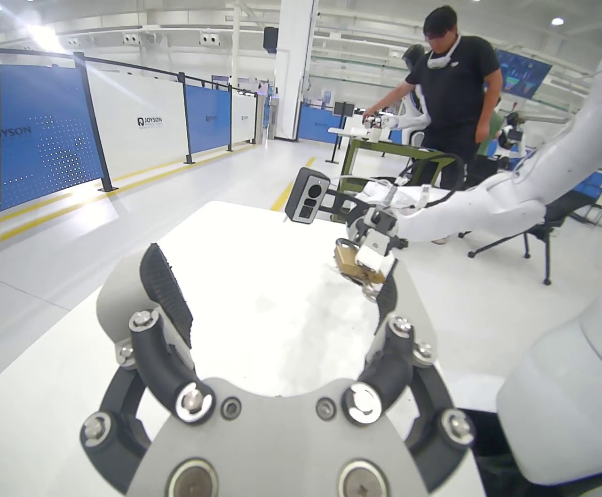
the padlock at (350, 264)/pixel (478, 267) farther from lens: pixel (478, 267)
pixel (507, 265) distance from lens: 2049 mm
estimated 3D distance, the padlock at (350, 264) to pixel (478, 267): 2419 mm
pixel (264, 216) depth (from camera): 720 mm
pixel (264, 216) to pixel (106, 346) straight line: 518 mm
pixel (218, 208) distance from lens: 723 mm
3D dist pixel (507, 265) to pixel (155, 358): 2956 mm
